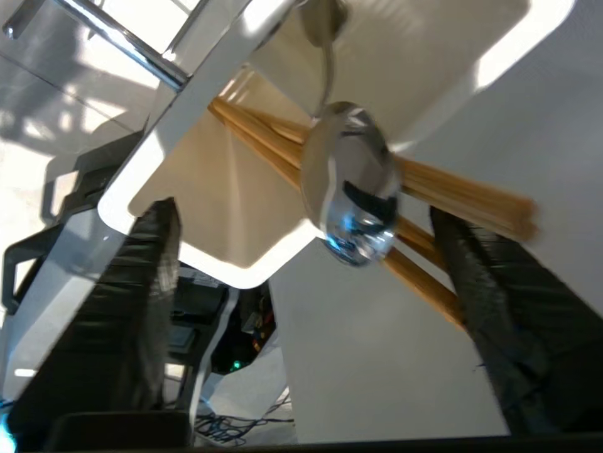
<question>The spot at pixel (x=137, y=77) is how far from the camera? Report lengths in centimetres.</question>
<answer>69.0</answer>
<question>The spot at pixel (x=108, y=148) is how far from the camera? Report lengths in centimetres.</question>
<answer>74.0</answer>
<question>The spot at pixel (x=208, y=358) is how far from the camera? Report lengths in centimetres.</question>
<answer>75.4</answer>
